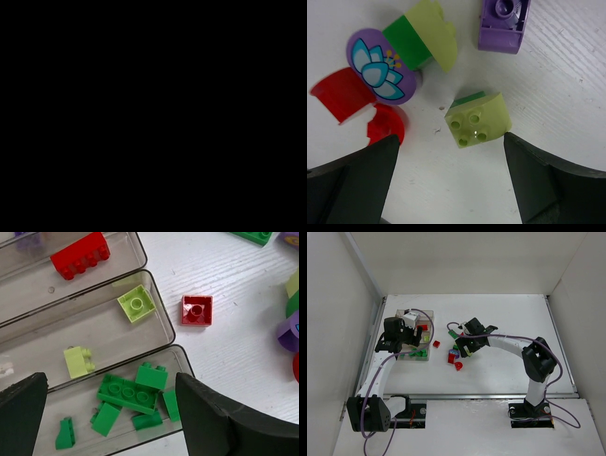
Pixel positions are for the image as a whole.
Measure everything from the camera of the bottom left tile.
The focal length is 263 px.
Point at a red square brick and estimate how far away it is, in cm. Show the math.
Pixel: (196, 310)
Endpoints: (182, 311), (212, 311)
Apparent size = 212 - 182 = 30 px
Real size: about 3.2 cm
Distance = focal length * real size / apparent size = 263 * 3.2 / 30 = 28.1 cm
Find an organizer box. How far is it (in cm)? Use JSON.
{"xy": [161, 312], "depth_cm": 30.6}
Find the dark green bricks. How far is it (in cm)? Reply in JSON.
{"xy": [127, 393], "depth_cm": 29.2}
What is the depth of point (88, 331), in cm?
31.5
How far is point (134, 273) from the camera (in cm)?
25.5
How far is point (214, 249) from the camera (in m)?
0.307
